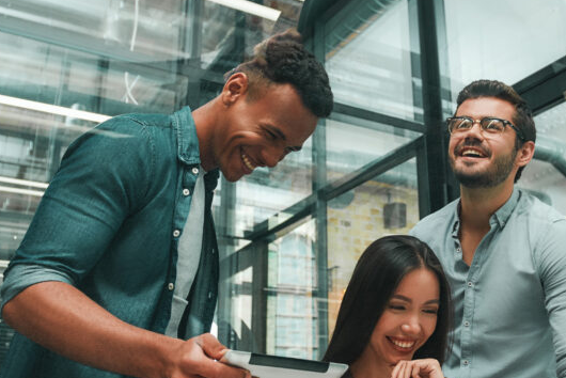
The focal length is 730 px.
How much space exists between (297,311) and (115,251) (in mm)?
483

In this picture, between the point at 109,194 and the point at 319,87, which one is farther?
the point at 319,87

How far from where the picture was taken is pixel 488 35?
2220 mm

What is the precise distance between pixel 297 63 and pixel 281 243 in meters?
0.40

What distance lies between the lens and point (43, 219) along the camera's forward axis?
3.98ft

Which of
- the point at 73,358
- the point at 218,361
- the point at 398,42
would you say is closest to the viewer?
the point at 218,361

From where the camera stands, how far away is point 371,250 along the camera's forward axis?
167 centimetres

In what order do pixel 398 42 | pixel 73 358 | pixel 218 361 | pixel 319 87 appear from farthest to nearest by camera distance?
pixel 398 42 → pixel 319 87 → pixel 73 358 → pixel 218 361

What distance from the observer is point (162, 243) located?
4.40 ft

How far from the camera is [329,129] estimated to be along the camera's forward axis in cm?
170

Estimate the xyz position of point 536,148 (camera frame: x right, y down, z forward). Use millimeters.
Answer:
(734, -117, 2059)

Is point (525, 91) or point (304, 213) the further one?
point (525, 91)

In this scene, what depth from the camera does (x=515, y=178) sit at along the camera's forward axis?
1.90 meters

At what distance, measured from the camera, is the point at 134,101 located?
160cm

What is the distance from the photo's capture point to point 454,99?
6.72 ft

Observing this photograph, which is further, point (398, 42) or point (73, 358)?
point (398, 42)

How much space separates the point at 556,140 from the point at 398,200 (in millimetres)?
663

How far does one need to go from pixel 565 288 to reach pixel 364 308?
54 cm

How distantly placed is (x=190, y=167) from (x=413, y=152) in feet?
2.47

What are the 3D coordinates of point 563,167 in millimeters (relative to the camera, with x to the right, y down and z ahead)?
(854, -68, 2157)

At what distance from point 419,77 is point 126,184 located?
1.08 m

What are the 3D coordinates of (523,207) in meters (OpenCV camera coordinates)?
(0.62, 0.05, 1.83)

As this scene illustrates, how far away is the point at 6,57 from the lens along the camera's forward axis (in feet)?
5.04
